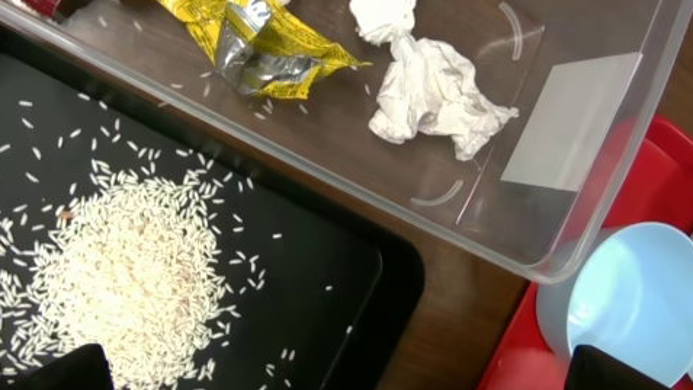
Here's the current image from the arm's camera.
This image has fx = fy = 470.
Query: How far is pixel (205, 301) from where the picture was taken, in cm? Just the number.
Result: 26.7
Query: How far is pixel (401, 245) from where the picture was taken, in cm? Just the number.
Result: 26.8
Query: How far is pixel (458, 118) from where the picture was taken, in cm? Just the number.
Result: 28.0
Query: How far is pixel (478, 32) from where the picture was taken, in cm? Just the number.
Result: 30.8
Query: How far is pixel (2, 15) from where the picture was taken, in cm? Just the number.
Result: 16.6
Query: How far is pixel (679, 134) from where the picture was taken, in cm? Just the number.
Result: 34.3
